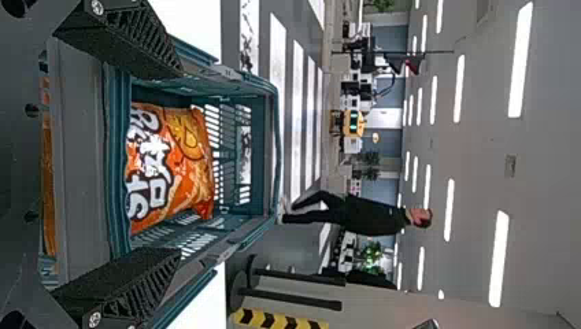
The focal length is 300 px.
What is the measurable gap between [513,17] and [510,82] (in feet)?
2.762

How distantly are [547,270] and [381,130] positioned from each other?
8.917m

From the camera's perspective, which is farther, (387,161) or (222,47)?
(387,161)

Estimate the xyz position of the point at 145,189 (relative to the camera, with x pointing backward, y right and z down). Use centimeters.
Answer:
(-30.3, -14.8, 2.7)

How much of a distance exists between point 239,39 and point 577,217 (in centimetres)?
309.3

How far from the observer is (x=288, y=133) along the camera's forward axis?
3.855 m

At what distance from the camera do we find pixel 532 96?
3154 millimetres

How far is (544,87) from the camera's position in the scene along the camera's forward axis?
116.53 inches

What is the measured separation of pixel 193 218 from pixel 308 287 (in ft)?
9.243

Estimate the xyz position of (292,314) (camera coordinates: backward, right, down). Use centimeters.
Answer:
(-249.8, 1.6, 128.0)

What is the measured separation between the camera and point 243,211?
0.456 metres

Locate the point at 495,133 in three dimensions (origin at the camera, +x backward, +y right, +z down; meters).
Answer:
(-4.046, 2.810, -0.406)

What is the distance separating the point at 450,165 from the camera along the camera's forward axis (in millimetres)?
6150

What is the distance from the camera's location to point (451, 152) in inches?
241.05

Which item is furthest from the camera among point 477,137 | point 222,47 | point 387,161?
point 387,161

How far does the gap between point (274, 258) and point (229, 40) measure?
8.171 ft

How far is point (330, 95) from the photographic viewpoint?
723.2cm

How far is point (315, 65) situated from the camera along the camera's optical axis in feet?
17.900

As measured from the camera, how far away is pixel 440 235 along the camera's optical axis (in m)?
6.503

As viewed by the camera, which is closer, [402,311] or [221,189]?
[221,189]

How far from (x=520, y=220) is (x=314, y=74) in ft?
12.090

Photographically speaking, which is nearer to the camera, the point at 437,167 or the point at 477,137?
the point at 477,137

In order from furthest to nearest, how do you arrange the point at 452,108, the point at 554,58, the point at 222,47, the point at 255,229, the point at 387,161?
1. the point at 387,161
2. the point at 452,108
3. the point at 554,58
4. the point at 222,47
5. the point at 255,229
